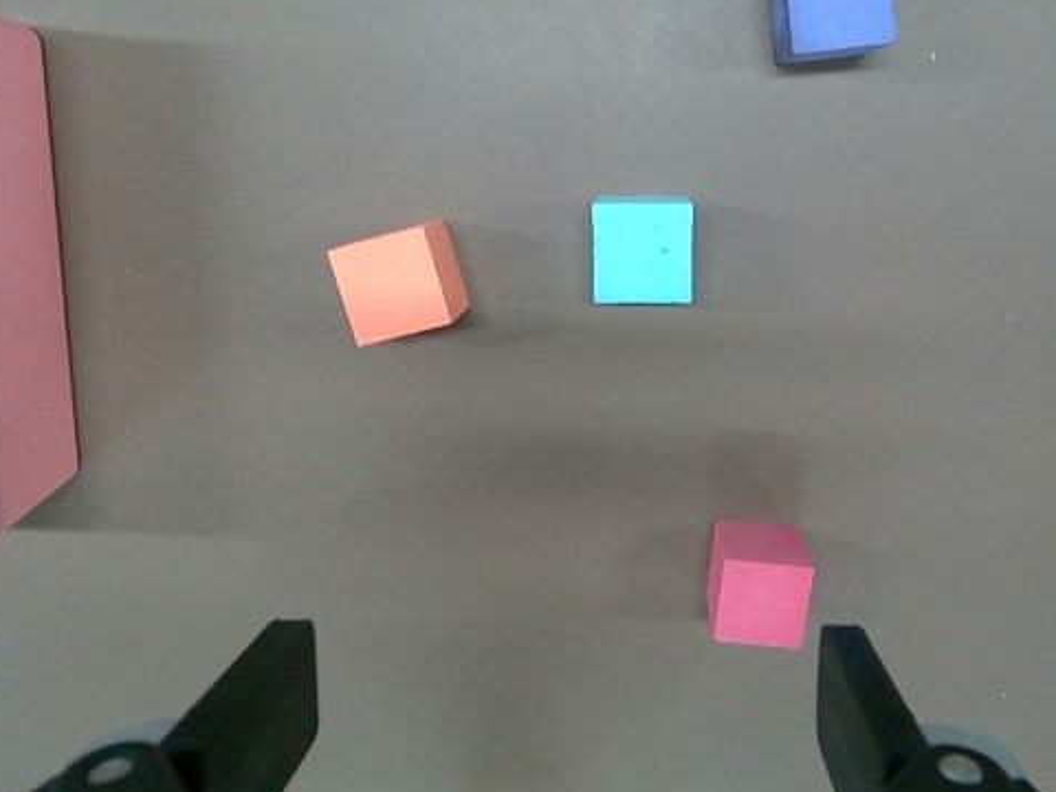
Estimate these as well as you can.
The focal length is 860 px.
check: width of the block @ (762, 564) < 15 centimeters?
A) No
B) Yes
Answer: B
